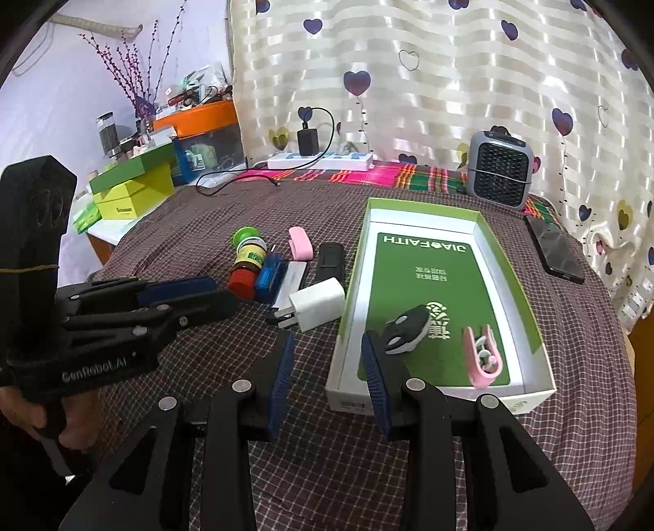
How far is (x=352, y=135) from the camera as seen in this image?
1.848ft

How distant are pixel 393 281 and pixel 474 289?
0.274ft

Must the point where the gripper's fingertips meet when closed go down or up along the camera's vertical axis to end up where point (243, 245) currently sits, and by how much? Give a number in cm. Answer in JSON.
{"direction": "up", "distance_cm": 6.6}

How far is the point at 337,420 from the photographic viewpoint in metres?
0.140

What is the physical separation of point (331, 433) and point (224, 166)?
72.5cm

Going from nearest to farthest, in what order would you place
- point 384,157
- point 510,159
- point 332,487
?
point 332,487 < point 510,159 < point 384,157

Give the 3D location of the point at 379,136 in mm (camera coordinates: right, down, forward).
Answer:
(130, -335, 538)

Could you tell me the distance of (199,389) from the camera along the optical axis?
15.8cm

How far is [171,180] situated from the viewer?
1.786ft

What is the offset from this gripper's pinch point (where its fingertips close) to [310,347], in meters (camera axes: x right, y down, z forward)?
(-0.012, 0.020, 0.058)

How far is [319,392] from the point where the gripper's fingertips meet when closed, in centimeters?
5.3

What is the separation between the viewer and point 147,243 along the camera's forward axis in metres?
0.351

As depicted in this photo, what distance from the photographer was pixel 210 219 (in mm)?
376

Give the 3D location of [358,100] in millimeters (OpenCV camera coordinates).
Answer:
(77, -406, 484)

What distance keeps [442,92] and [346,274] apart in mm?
483

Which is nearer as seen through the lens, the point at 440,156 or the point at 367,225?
the point at 367,225

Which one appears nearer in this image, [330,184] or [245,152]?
[330,184]

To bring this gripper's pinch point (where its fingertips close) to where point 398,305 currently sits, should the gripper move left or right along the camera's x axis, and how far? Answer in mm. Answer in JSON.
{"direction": "right", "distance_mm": 61}

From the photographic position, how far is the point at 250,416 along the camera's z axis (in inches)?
2.65

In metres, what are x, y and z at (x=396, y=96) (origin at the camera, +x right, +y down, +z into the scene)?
(0.158, -0.397, 0.444)

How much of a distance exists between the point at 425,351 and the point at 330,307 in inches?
3.17

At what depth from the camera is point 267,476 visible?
0.112 m

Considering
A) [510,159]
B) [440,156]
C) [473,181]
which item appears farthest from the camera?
[440,156]

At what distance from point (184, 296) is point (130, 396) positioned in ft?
0.425

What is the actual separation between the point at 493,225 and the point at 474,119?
288 mm

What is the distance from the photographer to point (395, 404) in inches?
2.80
